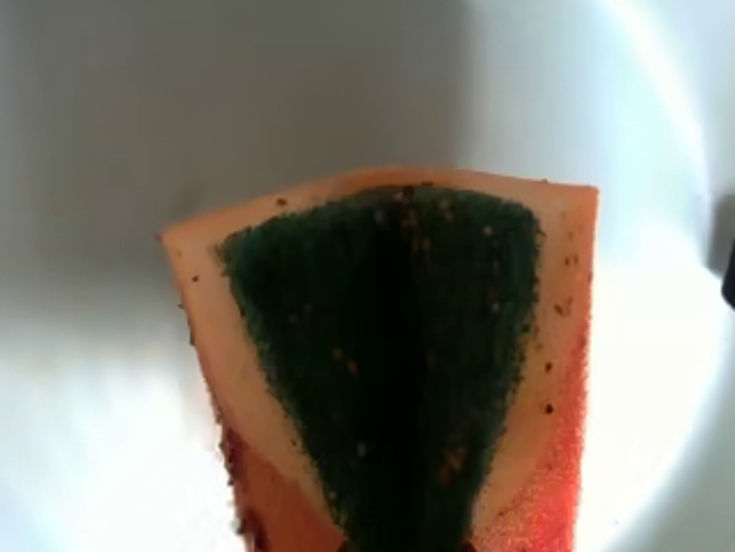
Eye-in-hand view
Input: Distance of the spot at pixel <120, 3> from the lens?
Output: Around 116 mm.
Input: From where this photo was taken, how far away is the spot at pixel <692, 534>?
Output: Around 153 mm.
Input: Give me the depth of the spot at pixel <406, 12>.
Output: Maybe 123 mm.
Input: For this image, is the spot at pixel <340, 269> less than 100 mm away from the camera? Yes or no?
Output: yes
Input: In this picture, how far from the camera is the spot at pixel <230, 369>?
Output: Looks like 87 mm.
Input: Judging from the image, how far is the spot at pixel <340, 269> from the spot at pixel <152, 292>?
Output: approx 55 mm
